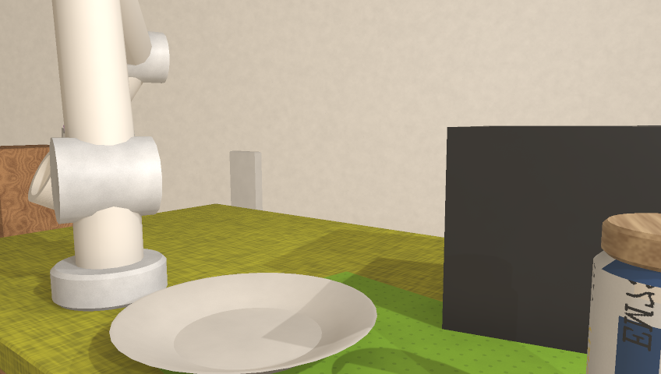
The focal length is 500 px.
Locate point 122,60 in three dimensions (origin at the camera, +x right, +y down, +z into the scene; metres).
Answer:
(-0.213, -0.130, 0.507)

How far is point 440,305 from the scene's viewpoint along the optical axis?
18.72 inches

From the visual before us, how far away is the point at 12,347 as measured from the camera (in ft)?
1.287

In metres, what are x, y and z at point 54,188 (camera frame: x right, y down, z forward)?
(-0.266, 0.002, 0.479)

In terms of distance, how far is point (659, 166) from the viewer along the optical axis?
340mm

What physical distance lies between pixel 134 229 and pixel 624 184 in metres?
0.434

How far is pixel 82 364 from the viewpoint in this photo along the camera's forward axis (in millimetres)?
362

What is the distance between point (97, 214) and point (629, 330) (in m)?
0.439

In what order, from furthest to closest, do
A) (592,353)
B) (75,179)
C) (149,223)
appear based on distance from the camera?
(149,223), (75,179), (592,353)

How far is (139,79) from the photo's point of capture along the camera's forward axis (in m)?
0.806

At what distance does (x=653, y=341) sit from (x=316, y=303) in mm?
294

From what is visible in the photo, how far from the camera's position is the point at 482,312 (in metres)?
0.404

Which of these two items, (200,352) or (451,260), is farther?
(451,260)

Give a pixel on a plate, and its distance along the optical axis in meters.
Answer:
(243, 323), 0.423 meters

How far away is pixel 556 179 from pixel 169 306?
13.16 inches

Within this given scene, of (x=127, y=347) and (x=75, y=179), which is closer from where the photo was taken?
(x=127, y=347)

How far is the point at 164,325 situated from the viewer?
408 mm

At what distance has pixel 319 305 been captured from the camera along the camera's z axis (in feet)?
1.472
